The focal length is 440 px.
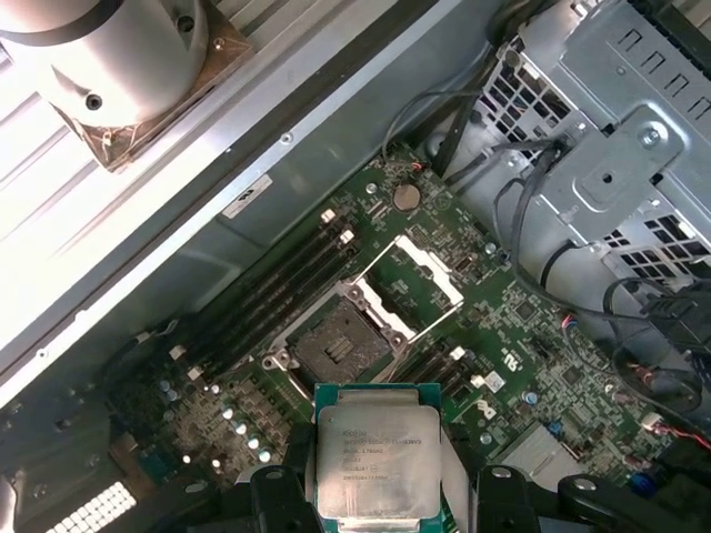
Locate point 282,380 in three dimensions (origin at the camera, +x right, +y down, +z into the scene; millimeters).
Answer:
(-52, 81, 328)

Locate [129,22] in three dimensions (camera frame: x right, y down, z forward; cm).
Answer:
(-14.7, -16.4, 28.7)

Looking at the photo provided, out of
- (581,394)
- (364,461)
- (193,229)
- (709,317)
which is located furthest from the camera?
(581,394)

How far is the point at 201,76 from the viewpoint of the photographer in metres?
0.363

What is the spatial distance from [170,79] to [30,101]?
138 millimetres

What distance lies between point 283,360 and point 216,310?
6.5 cm

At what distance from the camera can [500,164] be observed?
352 mm

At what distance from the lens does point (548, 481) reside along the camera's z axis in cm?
31.1

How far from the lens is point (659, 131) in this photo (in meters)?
0.255

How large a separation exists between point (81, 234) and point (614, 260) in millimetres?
433

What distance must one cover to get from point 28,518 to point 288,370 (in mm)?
165

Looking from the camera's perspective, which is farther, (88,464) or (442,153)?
(442,153)

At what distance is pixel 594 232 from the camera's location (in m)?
0.251

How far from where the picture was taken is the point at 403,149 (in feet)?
1.114

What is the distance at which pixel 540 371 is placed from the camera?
326mm

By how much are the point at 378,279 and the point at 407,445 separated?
0.188m

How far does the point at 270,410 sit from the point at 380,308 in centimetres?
11.0

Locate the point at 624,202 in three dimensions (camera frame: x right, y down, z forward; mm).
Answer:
(157, -40, 252)

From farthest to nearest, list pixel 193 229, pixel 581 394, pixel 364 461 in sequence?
pixel 581 394
pixel 193 229
pixel 364 461

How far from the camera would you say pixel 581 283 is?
343 millimetres

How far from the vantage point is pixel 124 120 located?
351mm

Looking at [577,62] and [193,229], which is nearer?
[193,229]

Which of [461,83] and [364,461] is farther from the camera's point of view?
[461,83]
